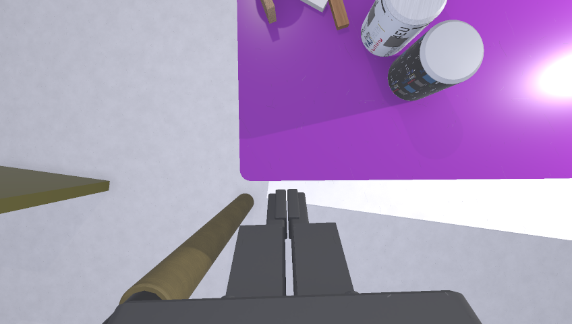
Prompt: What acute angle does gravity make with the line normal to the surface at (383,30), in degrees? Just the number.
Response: 90

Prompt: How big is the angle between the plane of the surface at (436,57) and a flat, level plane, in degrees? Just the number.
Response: 0

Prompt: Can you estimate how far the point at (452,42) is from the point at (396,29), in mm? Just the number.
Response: 64

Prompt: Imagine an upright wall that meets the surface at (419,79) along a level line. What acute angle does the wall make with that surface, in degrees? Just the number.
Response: 0

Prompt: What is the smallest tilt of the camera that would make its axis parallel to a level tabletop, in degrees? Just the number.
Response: 87

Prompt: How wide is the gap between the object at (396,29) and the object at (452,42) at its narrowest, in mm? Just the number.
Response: 6

